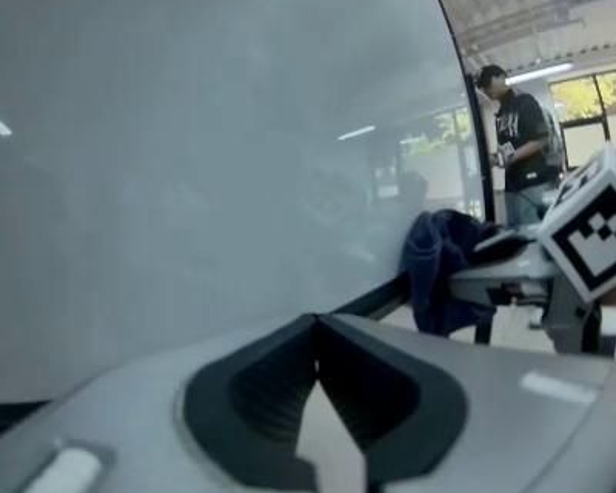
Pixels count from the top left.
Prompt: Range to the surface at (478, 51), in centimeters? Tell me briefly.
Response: From the lens, the surface at (478, 51) is about 181.8 cm away.

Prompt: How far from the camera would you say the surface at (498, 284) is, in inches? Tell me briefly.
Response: Measured from the camera, the surface at (498, 284) is 6.3 in away.

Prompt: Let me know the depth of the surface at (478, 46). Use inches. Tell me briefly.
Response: The estimated depth of the surface at (478, 46) from the camera is 69.4 in.

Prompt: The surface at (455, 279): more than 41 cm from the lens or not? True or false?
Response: False

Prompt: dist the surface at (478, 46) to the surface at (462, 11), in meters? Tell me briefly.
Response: The straight-line distance between the surface at (478, 46) and the surface at (462, 11) is 0.618 m.

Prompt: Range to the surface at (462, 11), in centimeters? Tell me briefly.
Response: In camera coordinates, the surface at (462, 11) has a depth of 135.1 cm.

